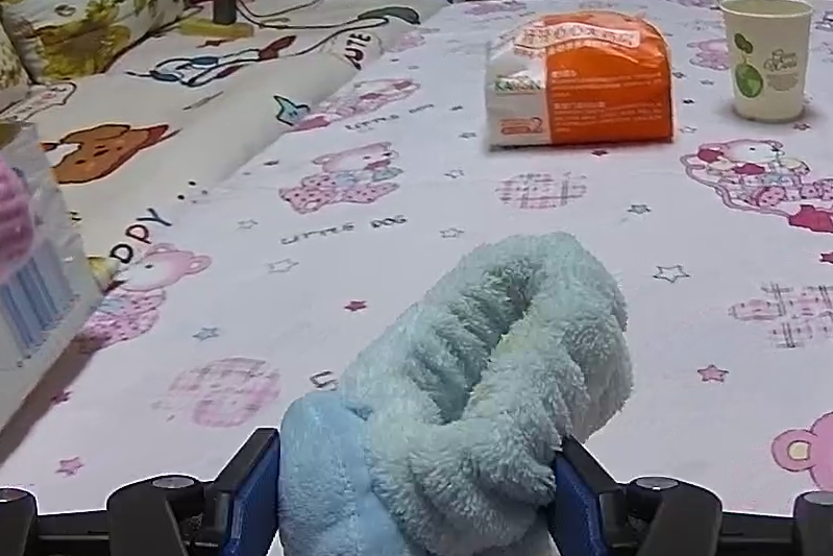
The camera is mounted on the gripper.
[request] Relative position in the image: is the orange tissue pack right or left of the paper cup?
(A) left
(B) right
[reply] (A)
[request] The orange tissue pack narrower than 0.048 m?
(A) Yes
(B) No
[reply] (B)
